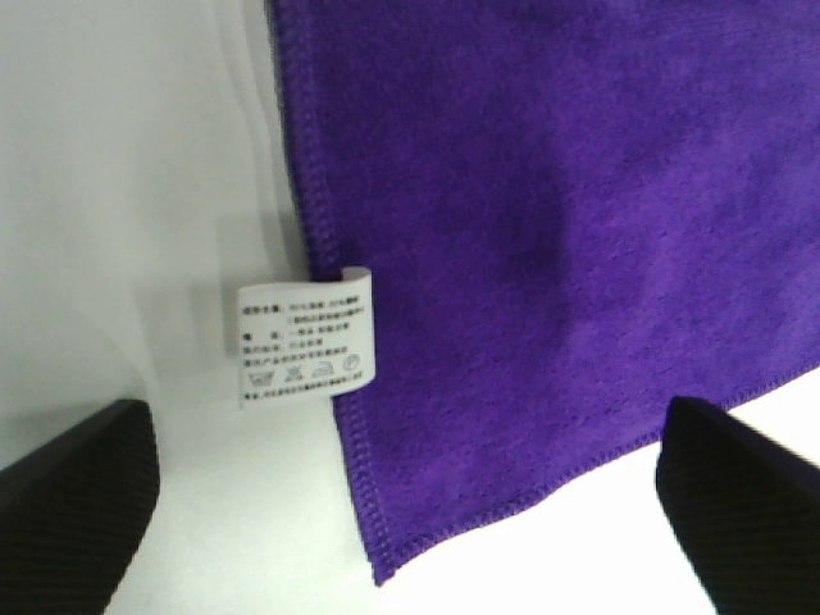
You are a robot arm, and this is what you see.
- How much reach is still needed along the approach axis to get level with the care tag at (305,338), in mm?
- 6 mm
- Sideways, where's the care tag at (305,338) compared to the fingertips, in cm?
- Left by 1.9 cm
